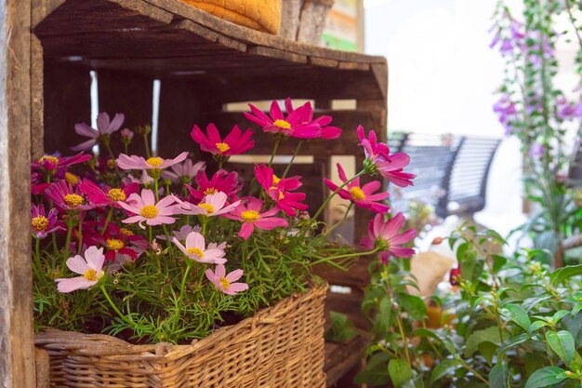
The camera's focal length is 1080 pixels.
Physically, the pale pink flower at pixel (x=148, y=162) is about 60 mm in length.
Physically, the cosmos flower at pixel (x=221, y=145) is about 62 mm in length.
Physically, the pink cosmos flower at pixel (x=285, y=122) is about 75 mm in length.
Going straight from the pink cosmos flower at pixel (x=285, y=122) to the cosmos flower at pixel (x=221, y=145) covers 65 mm.
